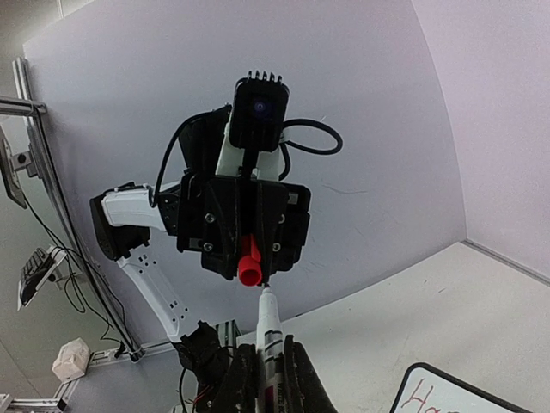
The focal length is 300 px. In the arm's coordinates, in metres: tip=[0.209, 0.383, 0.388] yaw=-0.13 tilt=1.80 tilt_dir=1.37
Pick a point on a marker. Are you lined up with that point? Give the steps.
Marker: at (270, 326)
Where the gripper would land if lowered vertically: below the image
Offset right in the image ≈ 0.000 m
Offset up in the image ≈ 0.011 m
Image right, in the arm's axes = (cos(yaw), sin(yaw)) = (cos(-0.13), sin(-0.13)) = (0.992, -0.130)
Image up, in the arm's axes = (-sin(yaw), cos(yaw)) = (0.130, 0.992)
Move = offset right × image right + offset up × image up = 0.000 × (0.992, -0.130) + 0.011 × (0.130, 0.992) = (0.001, 0.011) m
Target = tip + move = (0.209, 0.383) + (0.001, 0.011) = (0.210, 0.394) m
Distance to move = √(0.001² + 0.011²) = 0.011 m
Lined up (within 0.02 m)? 0.011 < 0.02, so yes
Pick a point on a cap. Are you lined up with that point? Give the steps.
Cap: at (248, 265)
Where the gripper would land if lowered vertically: below the image
Offset right in the image ≈ -0.008 m
Offset up in the image ≈ 0.050 m
Image right, in the arm's axes = (cos(yaw), sin(yaw)) = (cos(-0.13), sin(-0.13)) = (0.992, -0.130)
Image up, in the arm's axes = (-sin(yaw), cos(yaw)) = (0.130, 0.992)
Move = offset right × image right + offset up × image up = -0.008 × (0.992, -0.130) + 0.050 × (0.130, 0.992) = (-0.001, 0.051) m
Target = tip + move = (0.209, 0.383) + (-0.001, 0.051) = (0.208, 0.434) m
Distance to move = √((-0.001)² + 0.051²) = 0.051 m
Lined up (within 0.02 m)? 0.051 ≥ 0.02, so no
